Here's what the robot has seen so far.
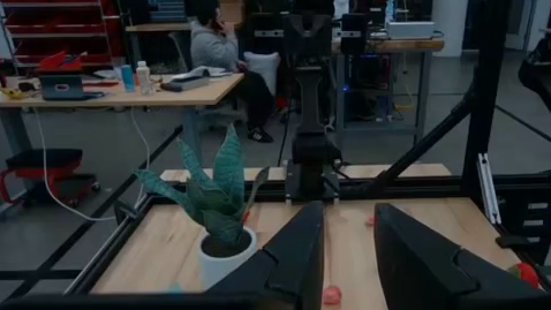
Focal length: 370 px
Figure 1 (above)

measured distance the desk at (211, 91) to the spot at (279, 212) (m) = 1.50
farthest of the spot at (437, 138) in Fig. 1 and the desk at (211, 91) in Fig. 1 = desk at (211, 91) in Fig. 1
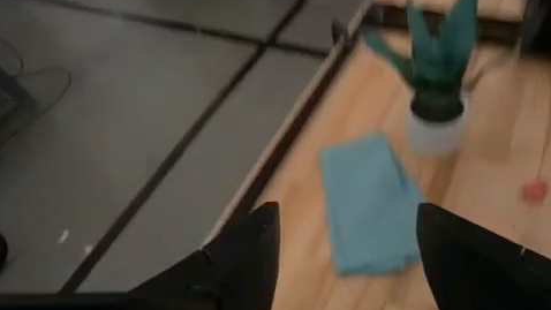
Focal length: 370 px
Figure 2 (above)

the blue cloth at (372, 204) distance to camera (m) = 0.55
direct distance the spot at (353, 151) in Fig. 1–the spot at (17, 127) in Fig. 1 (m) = 2.45
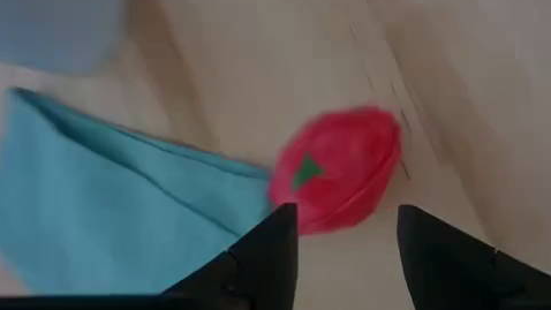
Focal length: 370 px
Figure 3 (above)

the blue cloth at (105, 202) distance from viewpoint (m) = 0.25
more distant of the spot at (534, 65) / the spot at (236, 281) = spot at (534, 65)
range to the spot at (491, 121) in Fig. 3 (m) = 0.16
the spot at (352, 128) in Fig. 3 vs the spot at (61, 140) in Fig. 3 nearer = spot at (352, 128) in Fig. 3
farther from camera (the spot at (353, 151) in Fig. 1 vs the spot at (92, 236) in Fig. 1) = spot at (353, 151) in Fig. 1
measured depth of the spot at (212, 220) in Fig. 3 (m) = 0.22
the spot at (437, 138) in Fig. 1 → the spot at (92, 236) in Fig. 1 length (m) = 2.22
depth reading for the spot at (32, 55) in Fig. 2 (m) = 2.87
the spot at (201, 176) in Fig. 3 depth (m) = 0.22
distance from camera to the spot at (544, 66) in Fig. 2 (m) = 0.63
